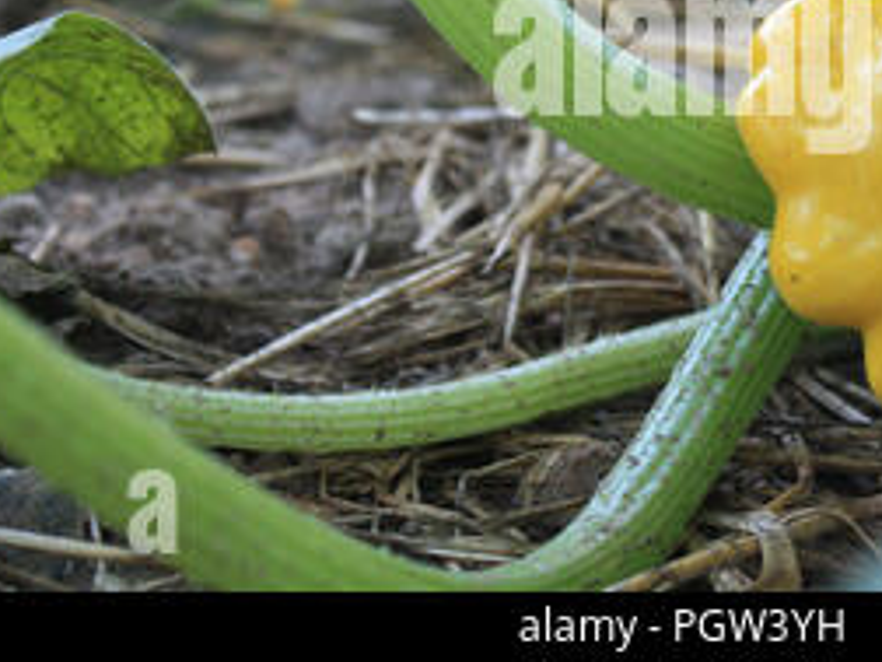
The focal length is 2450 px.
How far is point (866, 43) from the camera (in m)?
0.659
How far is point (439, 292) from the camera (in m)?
0.791
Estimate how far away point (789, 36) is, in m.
0.670
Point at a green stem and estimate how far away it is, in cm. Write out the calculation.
Location: (418, 408)
Opposite edges: (110, 387), (677, 359)
Size in pixels = √((677 − 110)² + (387 − 359)²) = 568 px
Physical size ≈ 15.7 cm
Distance from the camera = focal length × physical size ÷ size in pixels = 2450 × 15.7 ÷ 568 = 67.7 cm
